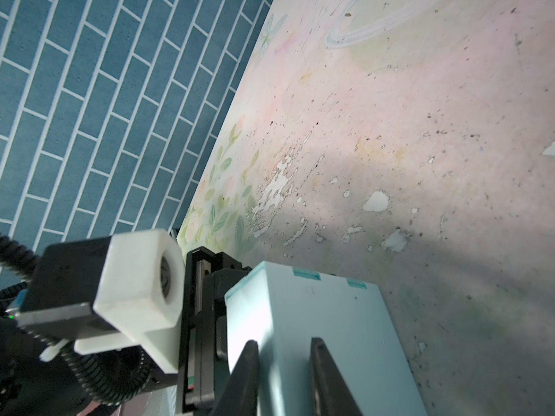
**Question:** depth from camera for the spot at pixel (360, 362)
Roughly is fine.
**Answer:** 11 centimetres

**Question:** Work out how far the spot at pixel (345, 151) is from the camera's viewpoint. Roughly is fine.
**Answer:** 24 centimetres

**Question:** Looking at this photo, what's the depth of the spot at pixel (71, 304)? Roughly is fine.
**Answer:** 8 centimetres

**Question:** What is the distance between the camera and the spot at pixel (282, 83)? Roughly is fine.
**Answer:** 39 centimetres

**Question:** How much distance separates the camera from the spot at pixel (448, 261)? Roughly is fine.
**Answer:** 14 centimetres

